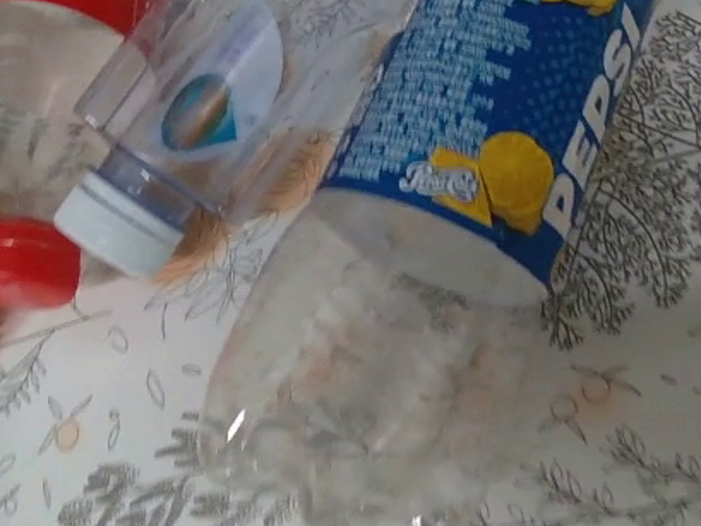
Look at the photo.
Please tell me the depth of the spot at pixel (48,274) as seen from the camera.
0.202 metres.
Please tell me the depth of the spot at pixel (237,177) as seen from the camera.
0.196 metres.
Please tell me the depth of the spot at pixel (220,194) as seen from the camera.
0.194 metres.
Please tell me the depth of the spot at pixel (60,69) as seen from the camera.
0.218 metres.
